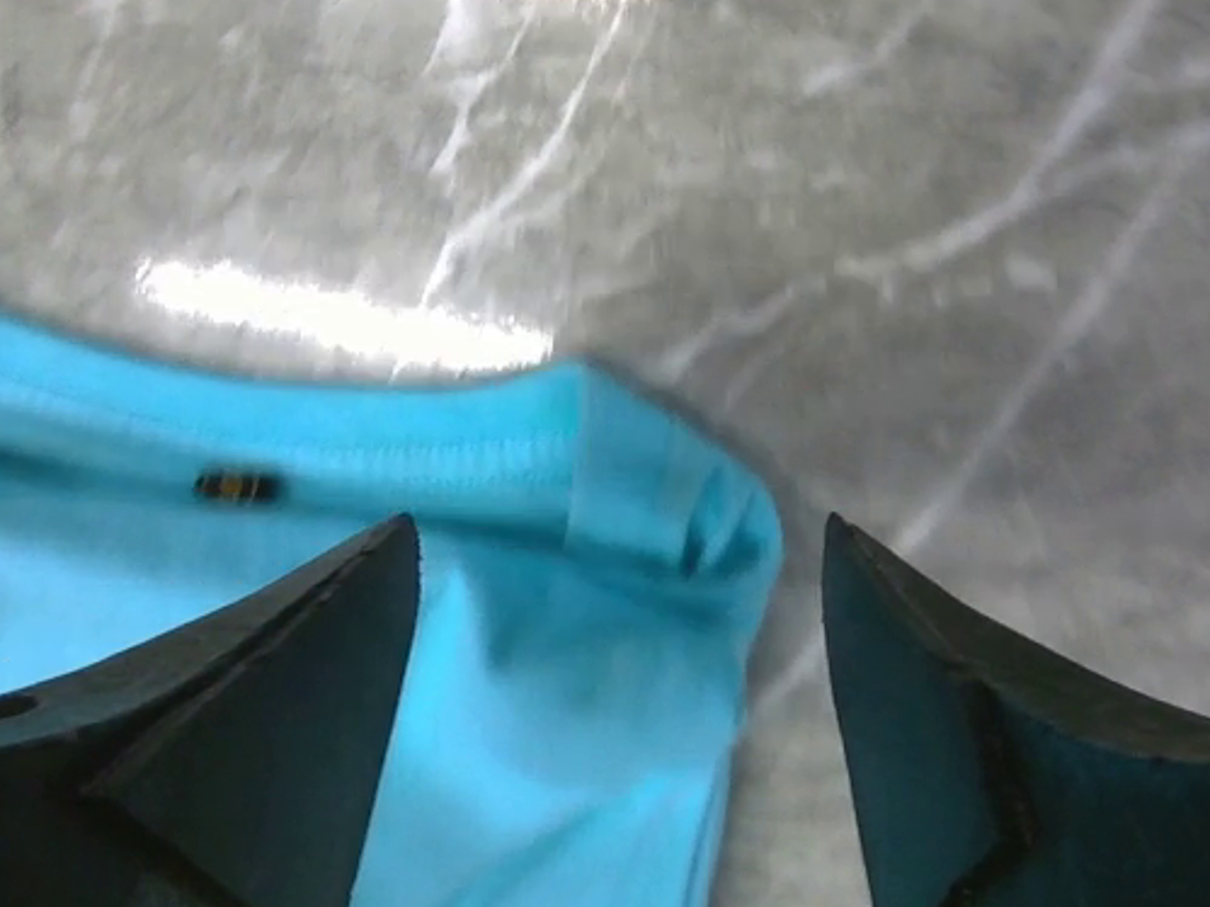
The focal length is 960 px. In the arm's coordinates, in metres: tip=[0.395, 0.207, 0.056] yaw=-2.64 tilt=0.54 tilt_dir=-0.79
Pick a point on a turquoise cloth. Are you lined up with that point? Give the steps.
Turquoise cloth: pixel (600, 551)
Going straight down, the gripper lands at: (654, 453)
Error right in the picture ≈ -0.010 m
Error up in the picture ≈ -0.021 m
Picture right, in the arm's axes = (cos(yaw), sin(yaw)) = (cos(-2.64), sin(-2.64)) = (-0.877, -0.481)
Picture up, in the arm's axes = (-sin(yaw), cos(yaw)) = (0.481, -0.877)
Move = error right × picture right + error up × picture up = -0.010 × (-0.877, -0.481) + (-0.021) × (0.481, -0.877) = (-0.001, 0.023) m
Goal = tip + move = (0.395, 0.207) + (-0.001, 0.023) = (0.394, 0.230) m
Length of the move = √((-0.001)² + 0.023²) = 0.023 m
Lined up (within 0.02 m)? 0.023 ≥ 0.02, so no
